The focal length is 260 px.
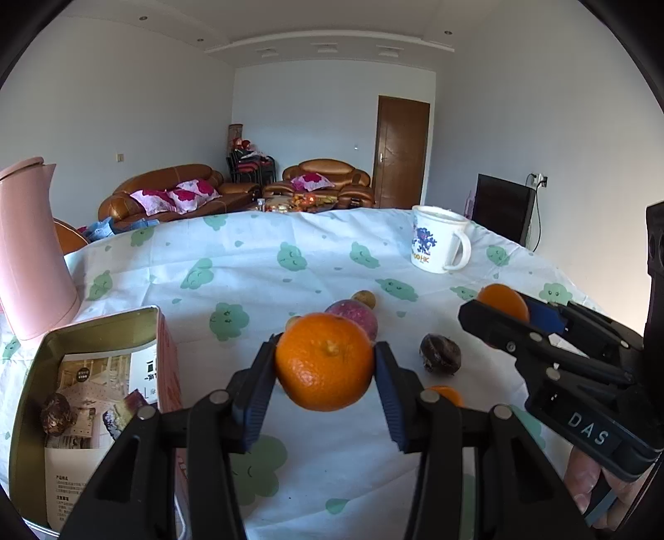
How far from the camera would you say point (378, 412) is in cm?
17.1

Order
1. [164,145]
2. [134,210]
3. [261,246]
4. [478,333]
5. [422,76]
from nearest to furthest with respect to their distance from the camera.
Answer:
1. [478,333]
2. [261,246]
3. [134,210]
4. [164,145]
5. [422,76]

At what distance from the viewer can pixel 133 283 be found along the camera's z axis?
298 mm

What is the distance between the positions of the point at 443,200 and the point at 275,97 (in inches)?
128.39

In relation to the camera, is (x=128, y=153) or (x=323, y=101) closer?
(x=128, y=153)

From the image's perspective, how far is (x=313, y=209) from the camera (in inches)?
81.73

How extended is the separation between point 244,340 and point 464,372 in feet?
0.70

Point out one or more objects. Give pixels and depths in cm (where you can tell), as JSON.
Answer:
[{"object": "open tin box", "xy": [89, 399]}, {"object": "dark passion fruit", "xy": [440, 354], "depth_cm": 19.5}, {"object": "purple round fruit", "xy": [356, 317]}]

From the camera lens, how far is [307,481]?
0.397 feet

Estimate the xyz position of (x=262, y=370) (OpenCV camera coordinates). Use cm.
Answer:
(-2.4, 3.4, 9.2)

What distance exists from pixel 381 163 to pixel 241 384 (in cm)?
438.7

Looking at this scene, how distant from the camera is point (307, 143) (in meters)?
3.81

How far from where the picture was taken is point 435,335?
0.21m

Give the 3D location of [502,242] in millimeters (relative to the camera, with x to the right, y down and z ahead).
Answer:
(362, -85, 419)

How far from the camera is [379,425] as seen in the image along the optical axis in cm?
16.1

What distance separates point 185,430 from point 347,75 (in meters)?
4.72

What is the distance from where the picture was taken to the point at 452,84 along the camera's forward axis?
91.16 inches
